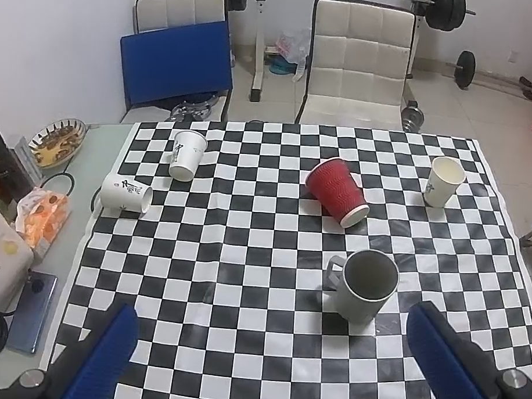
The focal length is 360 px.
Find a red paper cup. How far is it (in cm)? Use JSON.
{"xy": [336, 191], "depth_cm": 62.5}
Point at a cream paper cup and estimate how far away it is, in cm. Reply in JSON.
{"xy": [444, 181], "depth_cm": 62.3}
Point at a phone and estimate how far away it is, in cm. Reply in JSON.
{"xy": [36, 313], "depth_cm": 51.9}
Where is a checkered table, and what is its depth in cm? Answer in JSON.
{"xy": [245, 367], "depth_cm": 49.0}
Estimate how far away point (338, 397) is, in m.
0.46
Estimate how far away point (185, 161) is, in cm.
69.0
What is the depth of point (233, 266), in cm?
60.1
